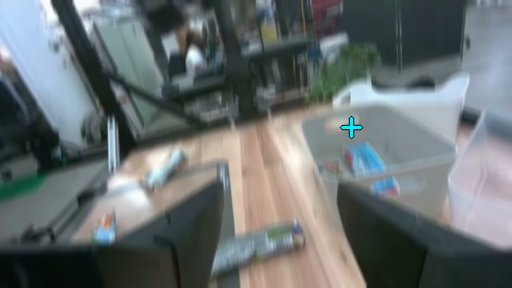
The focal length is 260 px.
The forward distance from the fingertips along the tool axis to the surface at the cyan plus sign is 32.8 cm.
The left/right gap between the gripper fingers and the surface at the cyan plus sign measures 14.9 cm to the right.
